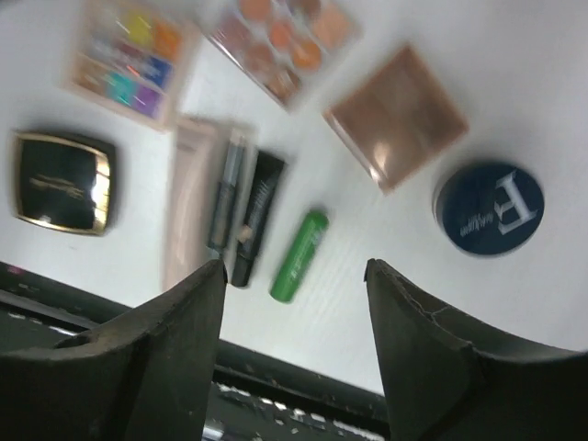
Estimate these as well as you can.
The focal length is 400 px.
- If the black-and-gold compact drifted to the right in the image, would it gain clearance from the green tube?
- no
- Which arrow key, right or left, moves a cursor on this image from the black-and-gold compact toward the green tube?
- right
